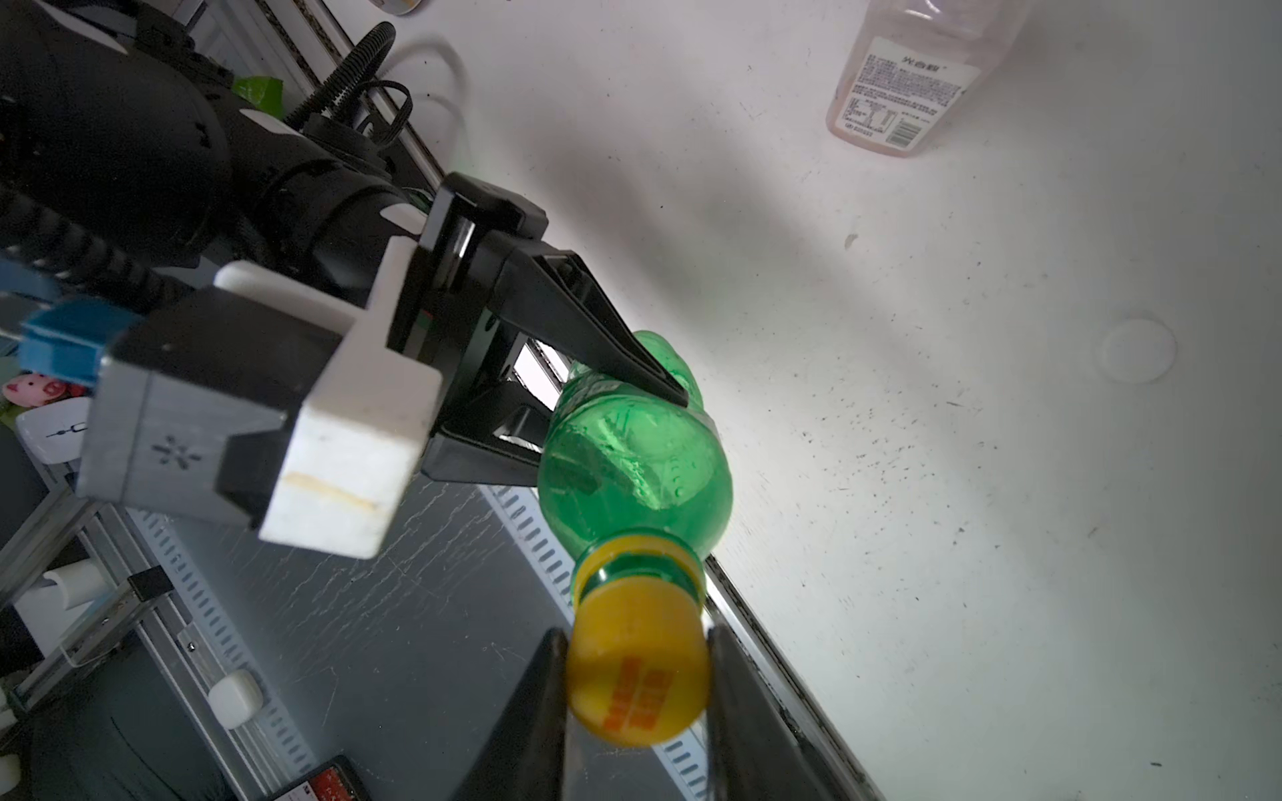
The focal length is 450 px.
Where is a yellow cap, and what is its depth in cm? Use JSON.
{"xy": [638, 669], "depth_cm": 8.0}
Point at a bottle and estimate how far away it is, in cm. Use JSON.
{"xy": [634, 471], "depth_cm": 13.4}
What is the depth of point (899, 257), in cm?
31.8
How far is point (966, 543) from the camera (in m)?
0.327
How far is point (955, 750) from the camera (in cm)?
34.2
